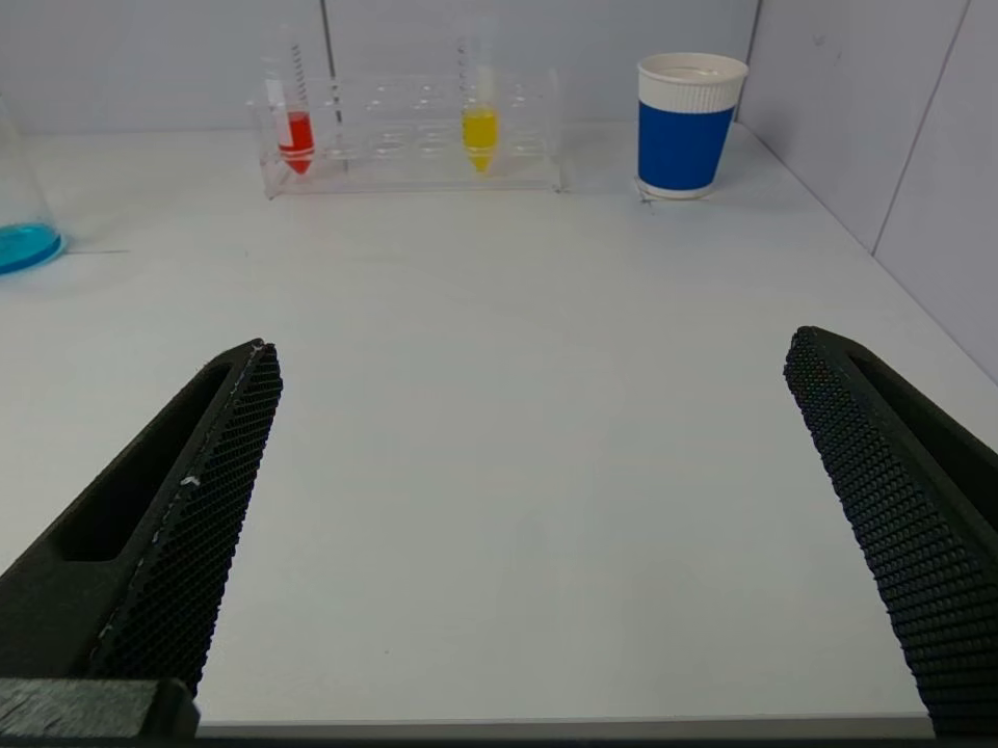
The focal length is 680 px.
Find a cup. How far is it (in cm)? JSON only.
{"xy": [690, 81], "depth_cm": 46.0}
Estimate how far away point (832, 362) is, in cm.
10.9
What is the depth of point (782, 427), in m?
0.320
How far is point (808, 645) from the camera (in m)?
0.232
